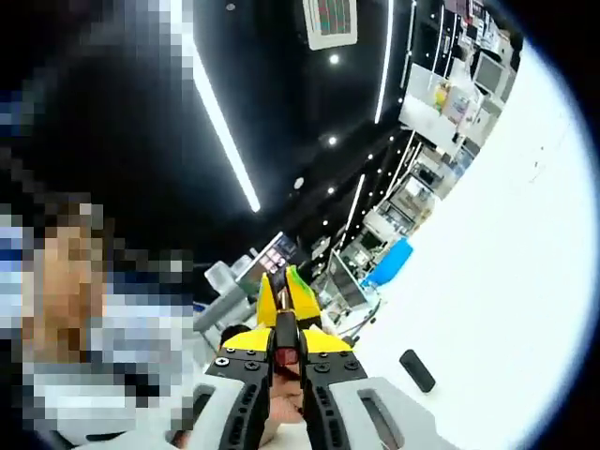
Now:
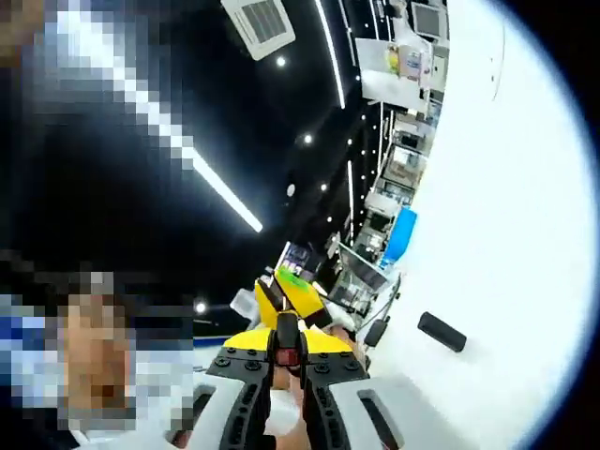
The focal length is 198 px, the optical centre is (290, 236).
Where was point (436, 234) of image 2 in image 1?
[428, 276]
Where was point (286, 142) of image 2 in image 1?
[309, 135]
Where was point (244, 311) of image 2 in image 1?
[215, 283]
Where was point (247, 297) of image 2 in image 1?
[222, 271]
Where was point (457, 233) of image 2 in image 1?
[448, 284]
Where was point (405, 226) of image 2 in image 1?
[398, 256]
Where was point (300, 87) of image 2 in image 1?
[342, 90]
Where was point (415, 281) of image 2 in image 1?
[394, 312]
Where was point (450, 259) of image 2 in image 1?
[435, 304]
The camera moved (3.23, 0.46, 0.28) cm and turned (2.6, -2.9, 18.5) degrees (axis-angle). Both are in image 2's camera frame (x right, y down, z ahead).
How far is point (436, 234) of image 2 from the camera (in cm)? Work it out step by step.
Match in image 1: (428, 276)
Lens distortion: too large to triangulate
Depth ≈ 35.7 cm
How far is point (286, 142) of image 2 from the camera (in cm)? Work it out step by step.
Match in image 1: (309, 135)
Lens distortion: too large to triangulate
Depth ≈ 304.0 cm
